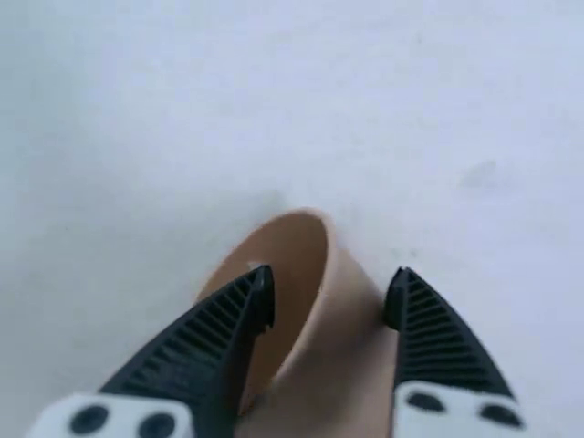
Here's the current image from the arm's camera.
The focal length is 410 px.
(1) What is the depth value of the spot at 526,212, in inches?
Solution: Approx. 6.4 in.
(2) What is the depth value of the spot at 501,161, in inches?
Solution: Approx. 6.0 in.
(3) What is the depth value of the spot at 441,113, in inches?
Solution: Approx. 5.7 in.
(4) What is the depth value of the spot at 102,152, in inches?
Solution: Approx. 6.1 in.
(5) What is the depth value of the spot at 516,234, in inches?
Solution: Approx. 6.4 in.
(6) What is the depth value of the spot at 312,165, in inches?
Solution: Approx. 6.0 in.
